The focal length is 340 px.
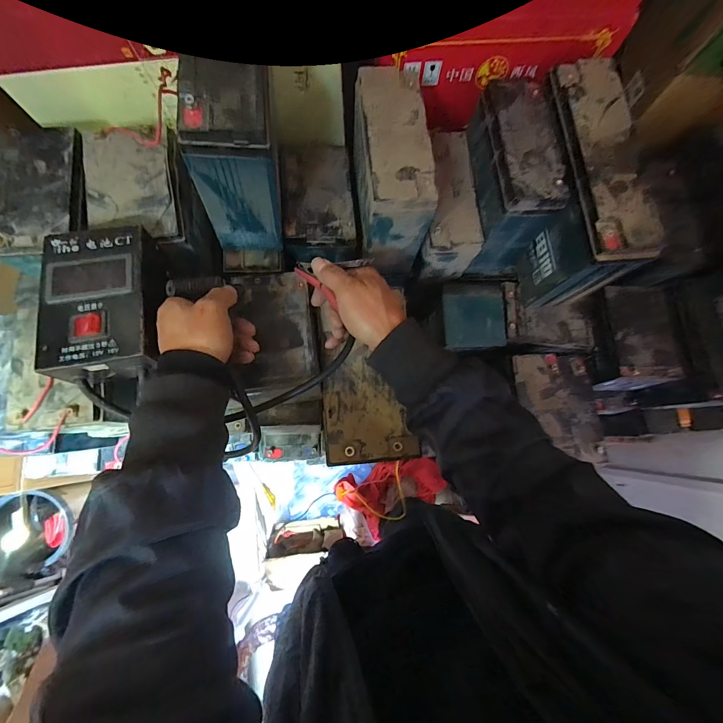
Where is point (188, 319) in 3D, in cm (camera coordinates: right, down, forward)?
(-15.6, -3.8, 30.3)

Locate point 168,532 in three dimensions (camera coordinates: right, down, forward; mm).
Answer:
(-129, 114, 223)

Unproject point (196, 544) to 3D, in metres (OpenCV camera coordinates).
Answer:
(-0.116, 0.129, 0.235)

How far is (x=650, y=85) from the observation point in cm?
45.2

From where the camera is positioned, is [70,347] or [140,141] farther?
[140,141]

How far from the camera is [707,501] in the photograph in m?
0.623

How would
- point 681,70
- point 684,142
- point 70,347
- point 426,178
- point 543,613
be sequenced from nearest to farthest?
point 543,613 < point 70,347 < point 426,178 < point 681,70 < point 684,142

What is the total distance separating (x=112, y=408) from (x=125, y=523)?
0.163 meters

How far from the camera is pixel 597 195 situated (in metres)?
0.364

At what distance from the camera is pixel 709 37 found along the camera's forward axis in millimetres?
370

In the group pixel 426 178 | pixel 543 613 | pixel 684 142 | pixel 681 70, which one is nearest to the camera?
pixel 543 613

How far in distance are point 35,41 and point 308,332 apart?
1.307 feet

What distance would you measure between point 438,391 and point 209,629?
0.248m

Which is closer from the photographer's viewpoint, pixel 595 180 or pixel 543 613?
pixel 543 613

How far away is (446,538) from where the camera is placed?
1.385ft

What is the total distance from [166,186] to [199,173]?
0.095m

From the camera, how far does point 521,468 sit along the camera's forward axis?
0.990 feet

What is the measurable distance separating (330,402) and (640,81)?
2.032ft

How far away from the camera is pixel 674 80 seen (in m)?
0.425

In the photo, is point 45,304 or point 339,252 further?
point 339,252

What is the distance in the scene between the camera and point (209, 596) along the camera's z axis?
0.228 metres

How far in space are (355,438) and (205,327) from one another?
212 millimetres

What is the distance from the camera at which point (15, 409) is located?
360mm
